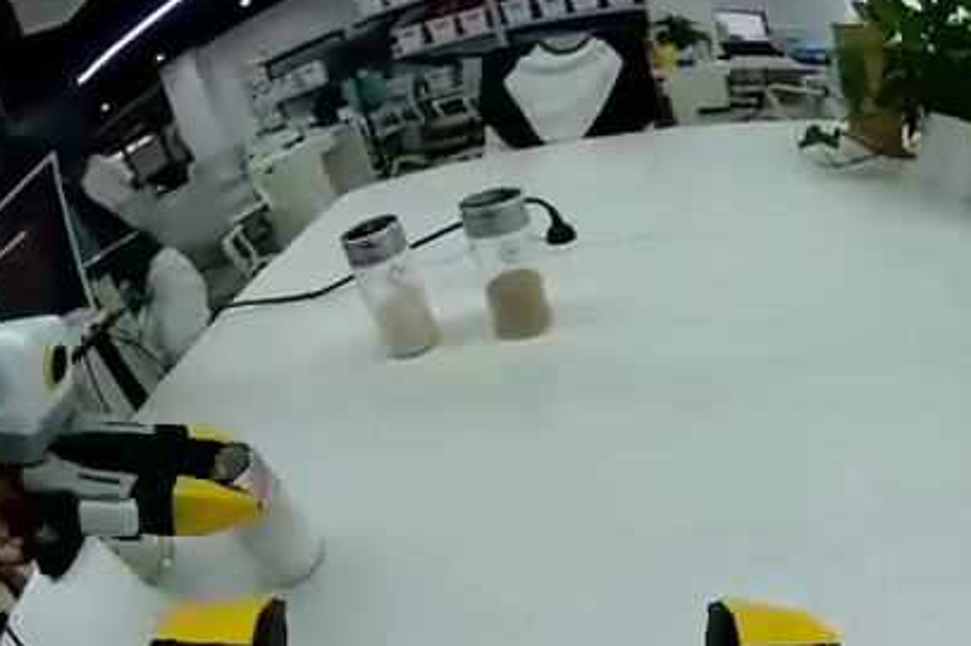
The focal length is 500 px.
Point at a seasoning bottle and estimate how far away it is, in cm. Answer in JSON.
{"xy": [375, 246], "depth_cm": 39.6}
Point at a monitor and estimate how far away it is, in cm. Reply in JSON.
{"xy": [736, 25], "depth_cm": 222.4}
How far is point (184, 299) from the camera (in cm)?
181.9
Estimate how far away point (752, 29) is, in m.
2.210
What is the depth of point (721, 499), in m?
0.257
